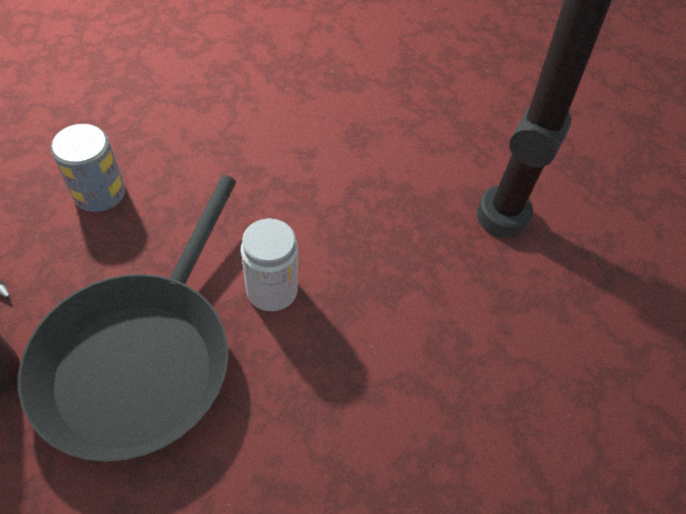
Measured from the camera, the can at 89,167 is 852 millimeters away.
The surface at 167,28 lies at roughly 1165 millimeters from the camera.
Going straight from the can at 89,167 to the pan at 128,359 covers 261 millimeters.
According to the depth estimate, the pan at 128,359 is 807 millimeters from the camera.
